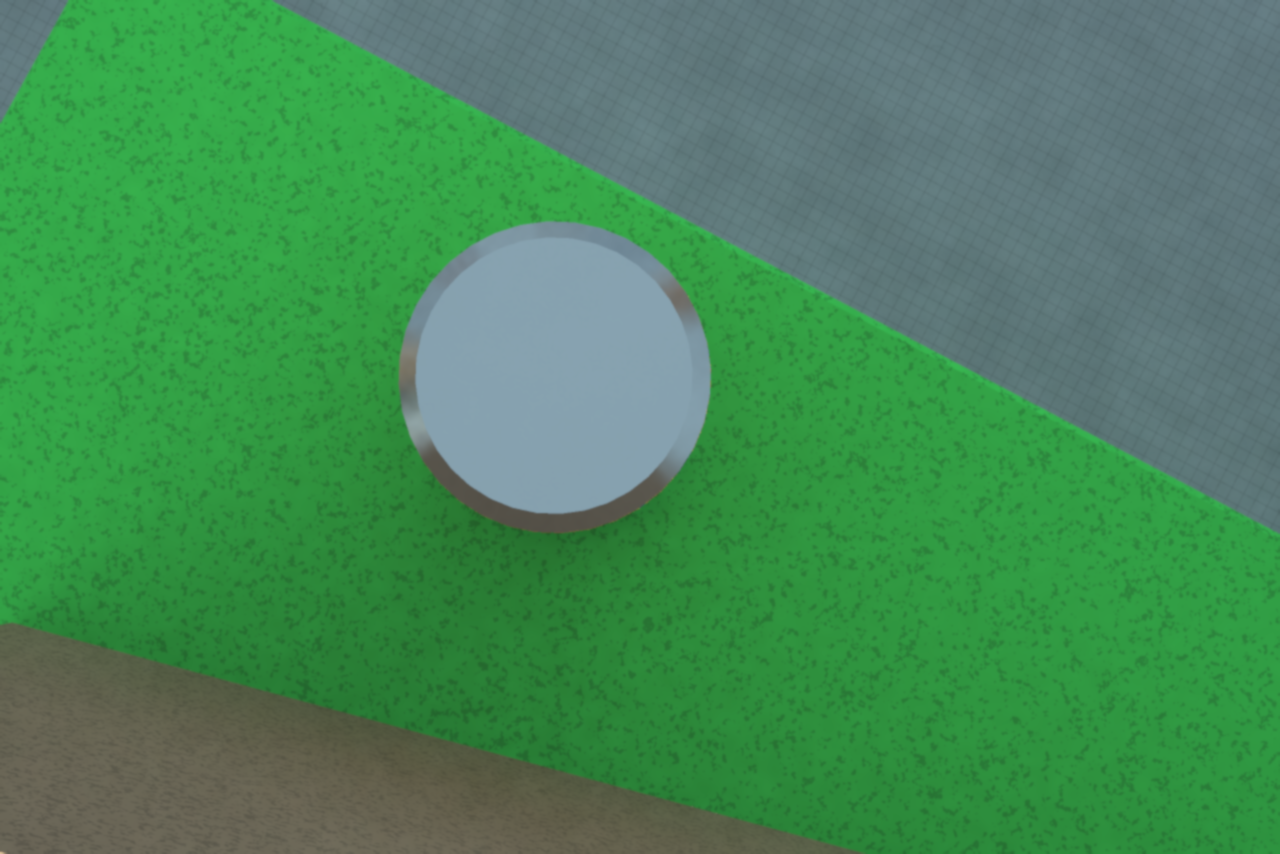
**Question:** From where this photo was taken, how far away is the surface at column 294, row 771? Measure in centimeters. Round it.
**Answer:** I'd estimate 39 cm.

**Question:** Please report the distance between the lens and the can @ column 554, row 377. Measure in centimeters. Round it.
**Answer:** Roughly 37 cm.

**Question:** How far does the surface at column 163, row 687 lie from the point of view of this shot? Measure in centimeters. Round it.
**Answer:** The depth is 45 cm.

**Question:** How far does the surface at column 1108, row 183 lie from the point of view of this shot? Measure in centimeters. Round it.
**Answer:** Maybe 115 cm.

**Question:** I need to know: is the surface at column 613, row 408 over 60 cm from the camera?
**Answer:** no

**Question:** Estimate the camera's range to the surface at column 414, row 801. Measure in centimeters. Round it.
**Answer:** I'd estimate 39 cm.

